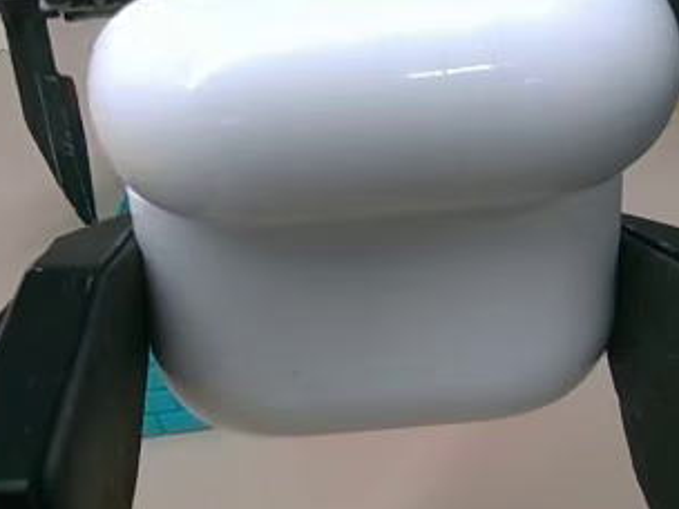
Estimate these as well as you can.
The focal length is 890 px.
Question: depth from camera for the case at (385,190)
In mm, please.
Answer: 76

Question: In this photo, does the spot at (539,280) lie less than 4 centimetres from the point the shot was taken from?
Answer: No

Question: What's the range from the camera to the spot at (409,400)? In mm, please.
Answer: 94

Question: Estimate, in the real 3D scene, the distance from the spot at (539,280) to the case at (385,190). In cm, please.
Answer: 2.1

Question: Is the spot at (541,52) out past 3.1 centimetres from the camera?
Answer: Yes

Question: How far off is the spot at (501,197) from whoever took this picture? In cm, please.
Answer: 7.8

